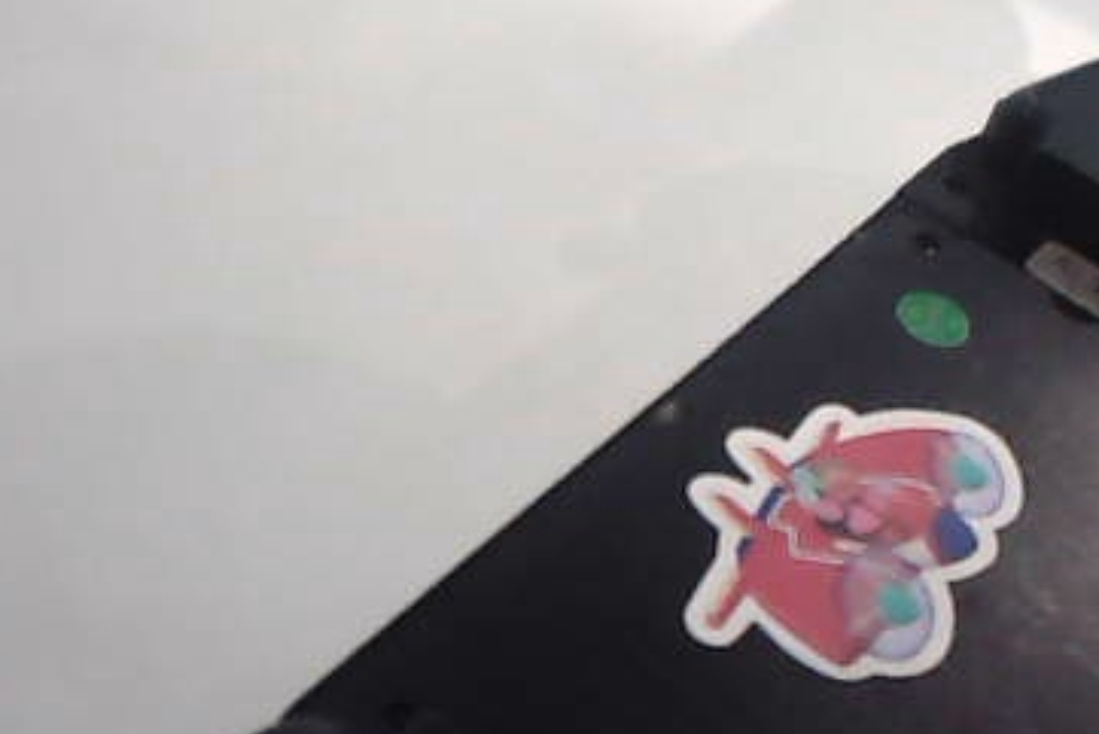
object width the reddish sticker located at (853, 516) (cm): 3
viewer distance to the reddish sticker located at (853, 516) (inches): 6
